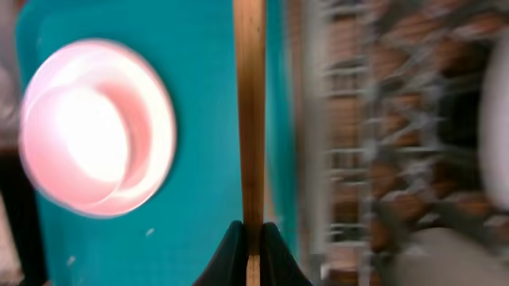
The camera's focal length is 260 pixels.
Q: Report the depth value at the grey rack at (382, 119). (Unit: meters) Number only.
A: 0.234
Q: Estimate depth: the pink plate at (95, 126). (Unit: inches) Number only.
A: 10.8
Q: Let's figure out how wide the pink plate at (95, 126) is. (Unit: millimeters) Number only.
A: 162
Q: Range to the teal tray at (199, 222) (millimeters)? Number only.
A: 284
